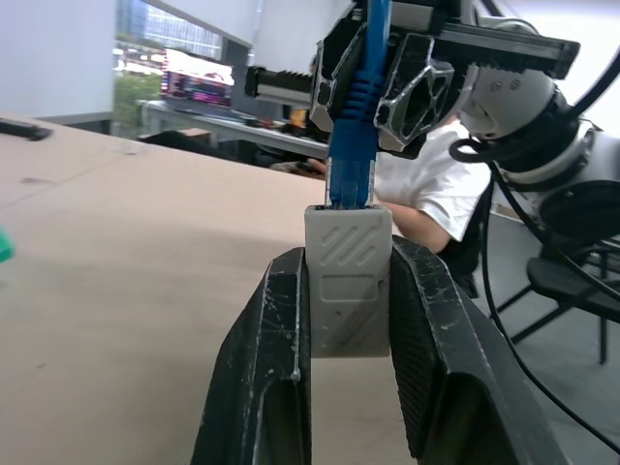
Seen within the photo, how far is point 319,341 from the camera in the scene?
86mm

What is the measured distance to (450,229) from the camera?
2.969 ft

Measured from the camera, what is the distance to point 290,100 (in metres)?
0.156

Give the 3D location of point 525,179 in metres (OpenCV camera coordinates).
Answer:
(0.144, -0.037, 0.253)

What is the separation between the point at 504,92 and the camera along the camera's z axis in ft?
0.659

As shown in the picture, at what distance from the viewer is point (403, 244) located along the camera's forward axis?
90 mm

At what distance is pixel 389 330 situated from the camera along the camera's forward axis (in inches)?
3.31

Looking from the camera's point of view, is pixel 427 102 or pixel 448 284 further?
pixel 427 102

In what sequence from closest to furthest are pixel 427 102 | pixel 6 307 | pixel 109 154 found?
pixel 427 102 < pixel 6 307 < pixel 109 154

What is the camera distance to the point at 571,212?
25.4 cm

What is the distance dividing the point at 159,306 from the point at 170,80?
1.227 m

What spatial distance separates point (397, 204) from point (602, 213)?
27.64 inches

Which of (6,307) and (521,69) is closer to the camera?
(521,69)

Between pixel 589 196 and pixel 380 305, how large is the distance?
231 millimetres

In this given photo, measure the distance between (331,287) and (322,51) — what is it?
0.061 m

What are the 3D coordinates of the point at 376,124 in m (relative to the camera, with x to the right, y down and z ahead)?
(0.016, -0.026, 0.090)

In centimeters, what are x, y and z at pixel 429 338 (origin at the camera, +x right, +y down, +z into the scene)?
(1.9, 1.6, 6.0)

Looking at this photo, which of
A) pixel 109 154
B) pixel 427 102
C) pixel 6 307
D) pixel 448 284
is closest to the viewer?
pixel 448 284

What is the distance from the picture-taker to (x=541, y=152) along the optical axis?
9.18 inches

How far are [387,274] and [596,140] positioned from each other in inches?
9.35

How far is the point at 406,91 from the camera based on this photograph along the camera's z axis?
0.091 meters

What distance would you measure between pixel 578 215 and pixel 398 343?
0.796ft

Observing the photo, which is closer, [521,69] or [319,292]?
[319,292]
